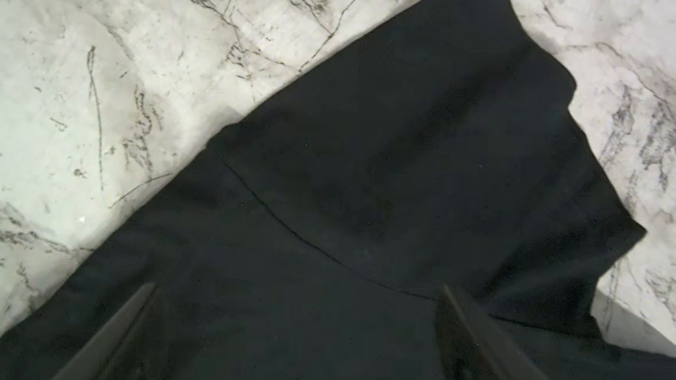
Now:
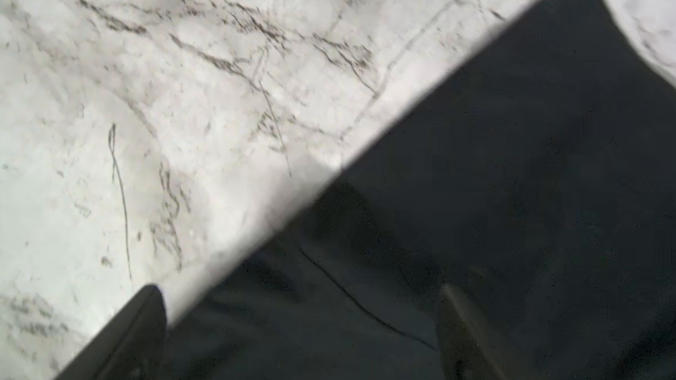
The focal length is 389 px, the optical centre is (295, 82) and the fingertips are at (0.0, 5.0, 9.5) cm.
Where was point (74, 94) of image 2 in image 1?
[56, 16]
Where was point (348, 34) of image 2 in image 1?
out of view
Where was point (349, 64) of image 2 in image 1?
[309, 7]
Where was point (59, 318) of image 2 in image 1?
[29, 226]
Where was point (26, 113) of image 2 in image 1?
[8, 31]
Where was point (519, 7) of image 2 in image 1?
out of view
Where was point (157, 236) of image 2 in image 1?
[130, 151]
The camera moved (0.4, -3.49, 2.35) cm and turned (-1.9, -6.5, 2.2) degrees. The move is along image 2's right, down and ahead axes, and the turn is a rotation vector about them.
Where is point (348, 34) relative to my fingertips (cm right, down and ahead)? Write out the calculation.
Same point in image 1: out of view, so can't triangulate
Depth by eye ≈ 16.9 cm
Right of the camera ≈ 2.3 cm
Down from the camera ≈ -1.9 cm
From the fingertips = (right, down, depth) - fingertips = (2.3, -1.9, 16.9) - (0.0, 5.0, 9.5) = (2.3, -6.9, 7.4) cm
Between the fingers? no
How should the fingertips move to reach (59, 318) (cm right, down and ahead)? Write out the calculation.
Same point in image 1: (29, 226)
Lens distortion: small
Corrected for the turn = (29, 226) rotated by (1.9, 6.5, -2.2) degrees = (97, 211)
Disparity in y = 211 - 318 = -107 px
Pixels from centre = 211 - 82 = 129 px
Depth = (focal length × move down - pixels from centre × move ahead) / disparity = (389 × (-3.49) - 129 × 2.35) / (-107) = (-1357.61 - 303.15) / (-107) = -1660.76 / (-107) = 15.5 cm
Right of the camera ≈ -9.5 cm
Down from the camera ≈ 8.8 cm
From the fingertips = (right, down, depth) - fingertips = (-9.5, 8.8, 15.5) - (0.0, 5.0, 9.5) = (-9.5, 3.8, 6.0) cm
Between the fingers? no
